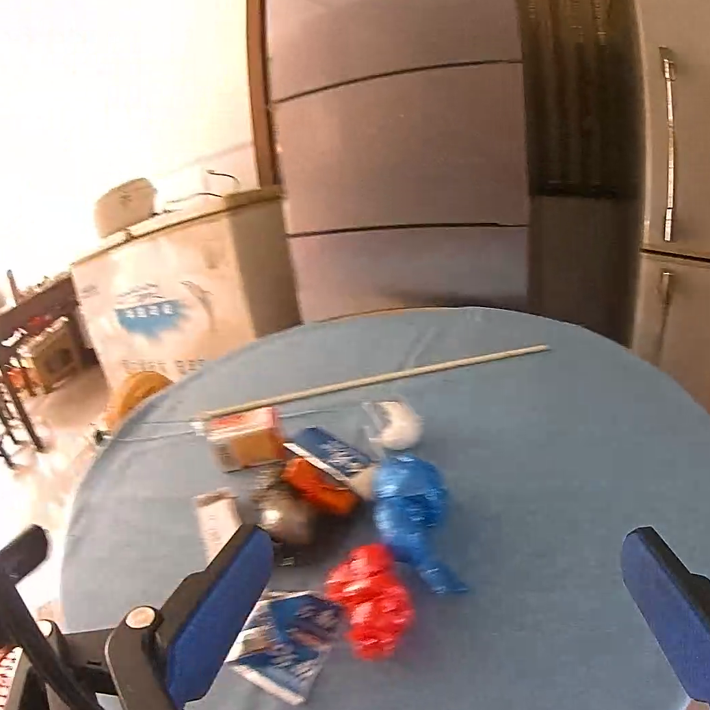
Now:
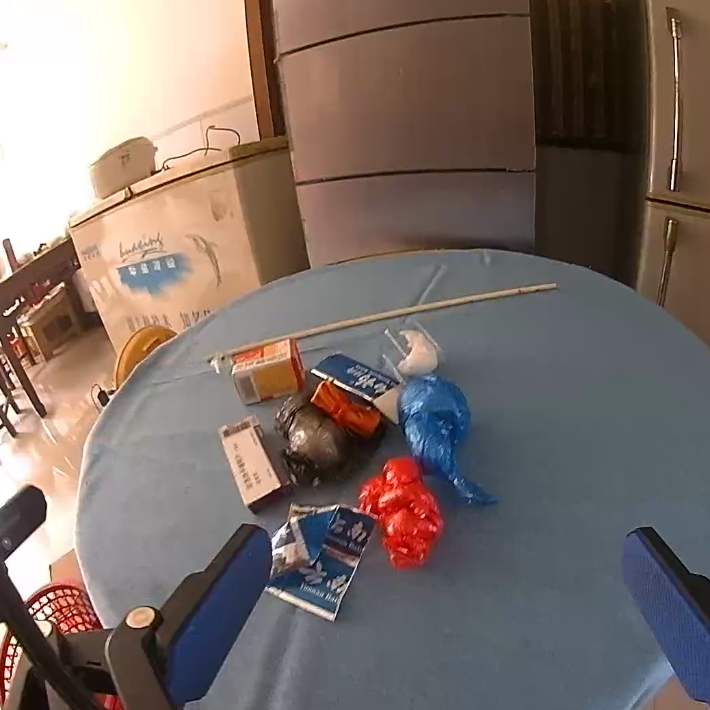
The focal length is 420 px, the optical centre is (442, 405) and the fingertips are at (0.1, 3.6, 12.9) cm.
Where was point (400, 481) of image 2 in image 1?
[368, 571]
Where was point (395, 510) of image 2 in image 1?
[363, 600]
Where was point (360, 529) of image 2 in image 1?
[328, 616]
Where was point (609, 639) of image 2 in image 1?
out of view
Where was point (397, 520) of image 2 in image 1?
[365, 610]
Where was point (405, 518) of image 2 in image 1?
[373, 609]
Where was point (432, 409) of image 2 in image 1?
[405, 494]
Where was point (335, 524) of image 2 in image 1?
[303, 610]
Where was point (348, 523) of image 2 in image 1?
[317, 609]
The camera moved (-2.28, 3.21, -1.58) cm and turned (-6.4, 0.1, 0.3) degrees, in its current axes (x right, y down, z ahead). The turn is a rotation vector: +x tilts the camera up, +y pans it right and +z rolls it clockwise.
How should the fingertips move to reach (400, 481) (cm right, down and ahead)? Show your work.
Same point in image 1: (368, 571)
Lens distortion: too large to triangulate
Estimated depth ~ 32.7 cm
Right of the camera ~ -3.4 cm
Down from the camera ~ 6.0 cm
From the fingertips = (right, down, depth) - fingertips = (-3.4, 6.0, 32.7) - (0.1, 3.6, 12.9) = (-3.5, 2.4, 19.8) cm
Between the fingers? no
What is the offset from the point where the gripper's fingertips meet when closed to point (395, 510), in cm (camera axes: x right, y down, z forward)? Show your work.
Same point in image 1: (363, 600)
Lens distortion: too large to triangulate
Estimated depth ~ 31.7 cm
Right of the camera ~ -3.6 cm
Down from the camera ~ 8.1 cm
From the fingertips = (right, down, depth) - fingertips = (-3.6, 8.1, 31.7) - (0.1, 3.6, 12.9) = (-3.7, 4.5, 18.8) cm
Between the fingers? no
